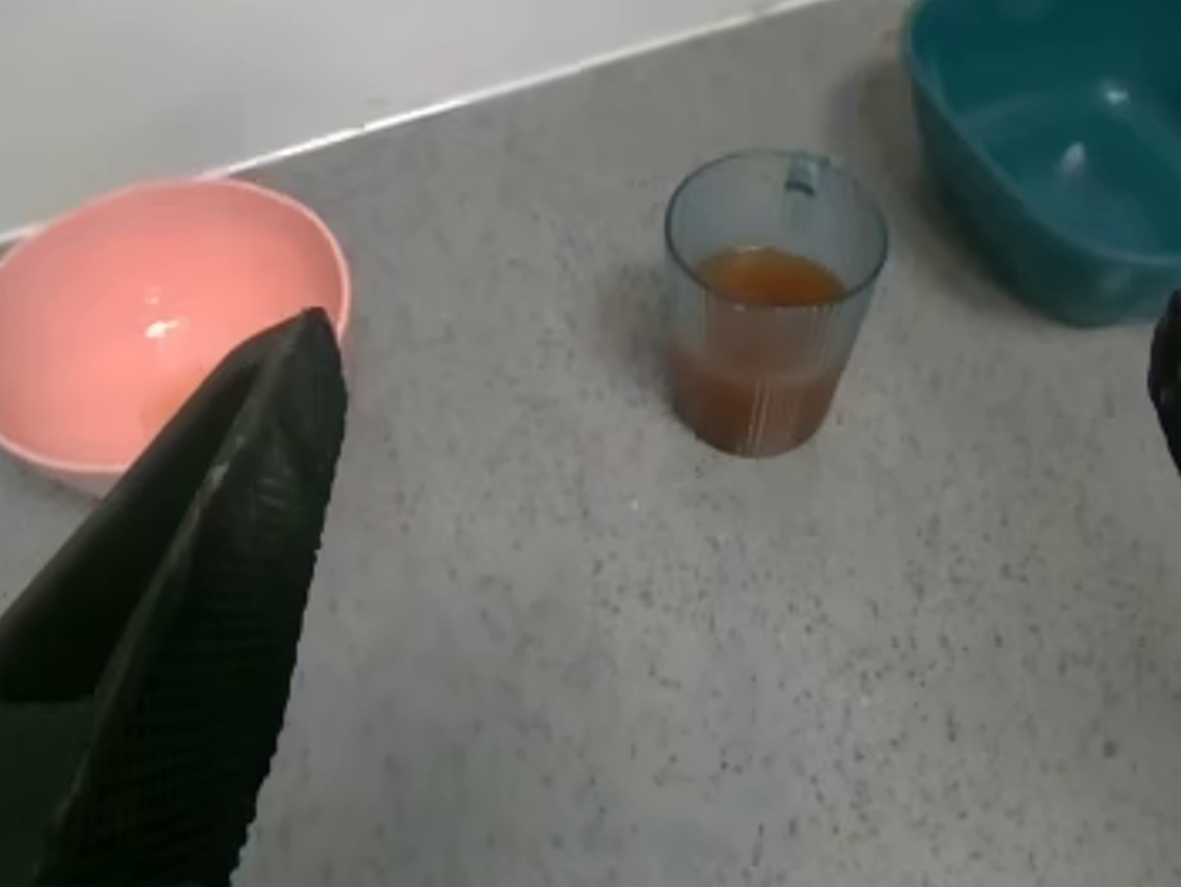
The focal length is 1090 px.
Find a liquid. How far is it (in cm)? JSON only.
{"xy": [760, 355], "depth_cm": 41.1}
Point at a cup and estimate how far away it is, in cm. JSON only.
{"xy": [774, 220], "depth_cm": 45.0}
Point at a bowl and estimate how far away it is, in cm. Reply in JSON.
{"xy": [116, 305], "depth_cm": 46.9}
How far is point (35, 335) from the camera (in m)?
0.441
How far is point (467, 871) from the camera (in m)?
0.372
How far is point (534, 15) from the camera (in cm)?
58.3
